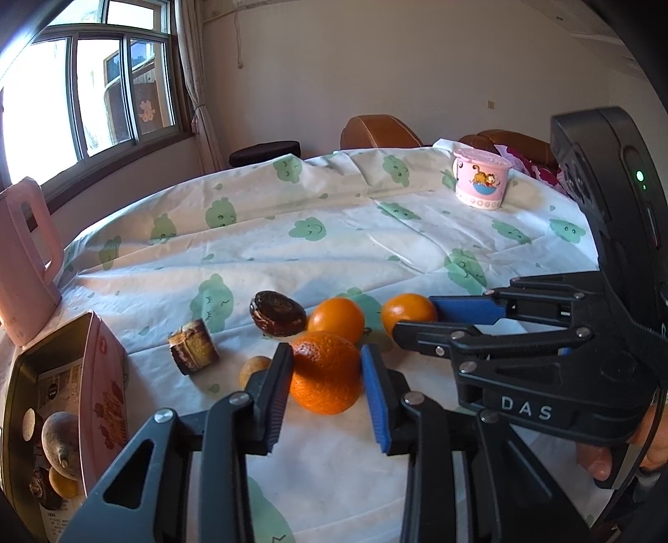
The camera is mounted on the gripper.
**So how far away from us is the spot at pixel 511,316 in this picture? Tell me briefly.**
Somewhere near 12.6 cm.

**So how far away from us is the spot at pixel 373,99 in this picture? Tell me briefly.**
Somewhere near 186.8 cm.

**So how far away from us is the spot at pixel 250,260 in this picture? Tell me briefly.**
Somewhere near 26.3 cm.

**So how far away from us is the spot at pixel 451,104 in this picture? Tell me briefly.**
Somewhere near 182.0 cm.

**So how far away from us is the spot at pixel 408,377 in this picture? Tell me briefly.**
Somewhere near 14.9 cm.

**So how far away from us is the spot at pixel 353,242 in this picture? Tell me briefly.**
Somewhere near 27.0 cm.

